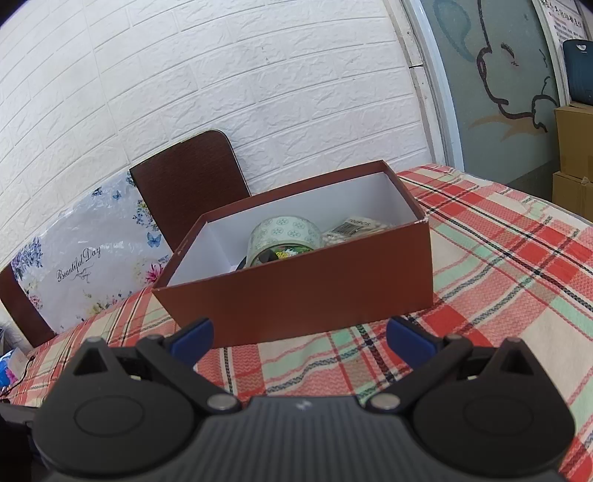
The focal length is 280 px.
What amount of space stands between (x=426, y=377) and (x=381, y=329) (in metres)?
0.192

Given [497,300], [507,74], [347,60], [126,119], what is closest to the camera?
[497,300]

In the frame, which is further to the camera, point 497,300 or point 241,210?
point 241,210

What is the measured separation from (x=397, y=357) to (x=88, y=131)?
0.646 meters

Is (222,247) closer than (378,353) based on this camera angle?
No

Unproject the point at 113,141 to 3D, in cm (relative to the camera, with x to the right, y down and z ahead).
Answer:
(-38.2, -23.0, 42.0)

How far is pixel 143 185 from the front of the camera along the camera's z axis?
1.505ft

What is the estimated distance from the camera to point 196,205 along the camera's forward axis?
19.79 inches

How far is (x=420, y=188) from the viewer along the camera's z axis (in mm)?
457

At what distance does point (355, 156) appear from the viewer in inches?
22.67

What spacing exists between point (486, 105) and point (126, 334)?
1.024 metres

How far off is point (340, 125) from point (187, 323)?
0.484m

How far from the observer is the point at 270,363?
25.1cm

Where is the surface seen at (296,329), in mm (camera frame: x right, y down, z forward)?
(-7, 72, 266)

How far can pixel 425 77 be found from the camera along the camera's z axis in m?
0.518

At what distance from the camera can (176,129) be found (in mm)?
454

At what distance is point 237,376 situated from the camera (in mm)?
250

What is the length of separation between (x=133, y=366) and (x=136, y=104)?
0.545m

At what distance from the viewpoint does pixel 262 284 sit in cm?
23.0

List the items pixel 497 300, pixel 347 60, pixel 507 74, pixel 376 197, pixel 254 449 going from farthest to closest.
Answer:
pixel 507 74 → pixel 347 60 → pixel 376 197 → pixel 497 300 → pixel 254 449

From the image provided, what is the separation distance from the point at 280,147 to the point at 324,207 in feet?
0.755

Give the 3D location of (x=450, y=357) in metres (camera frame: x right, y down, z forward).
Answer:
(0.042, 0.029, 0.068)
